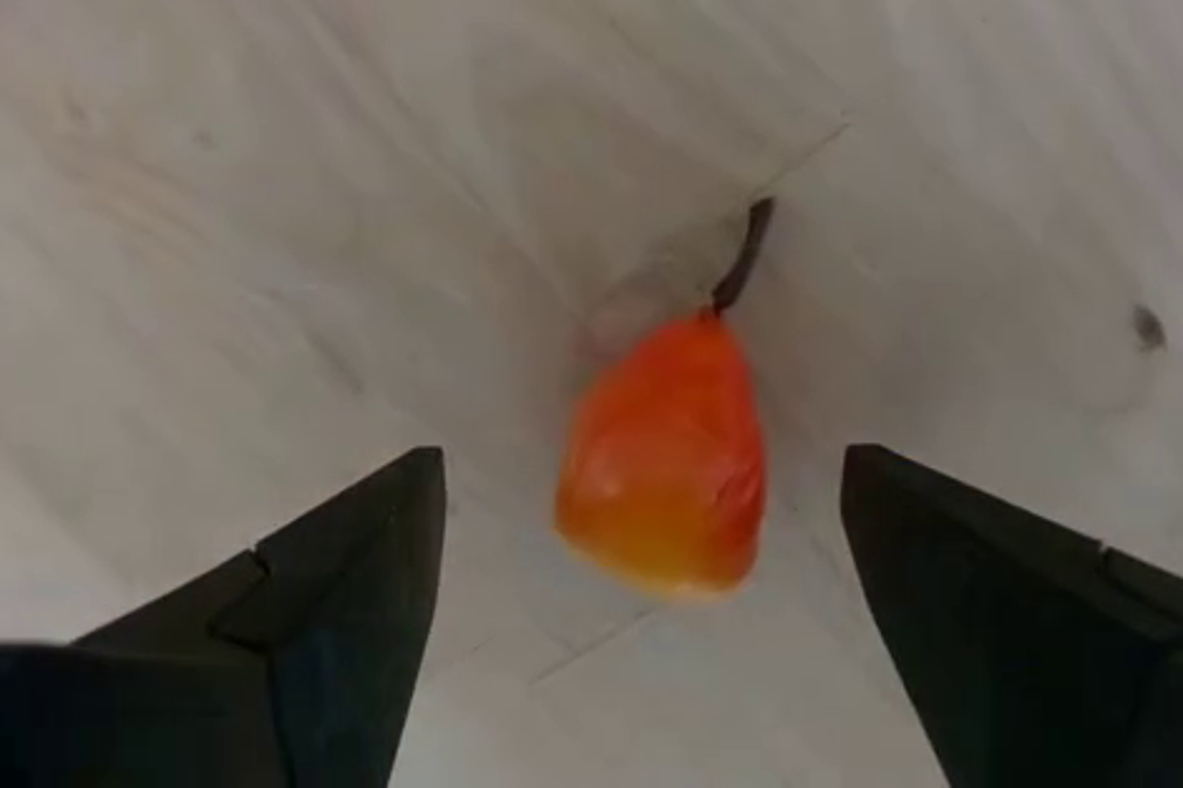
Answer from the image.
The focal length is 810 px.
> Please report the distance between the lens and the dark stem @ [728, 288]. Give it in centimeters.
11cm
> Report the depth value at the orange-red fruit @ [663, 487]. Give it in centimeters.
10cm
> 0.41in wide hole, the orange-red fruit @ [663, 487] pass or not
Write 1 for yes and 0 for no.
0
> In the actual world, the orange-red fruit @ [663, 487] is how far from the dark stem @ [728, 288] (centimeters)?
3cm
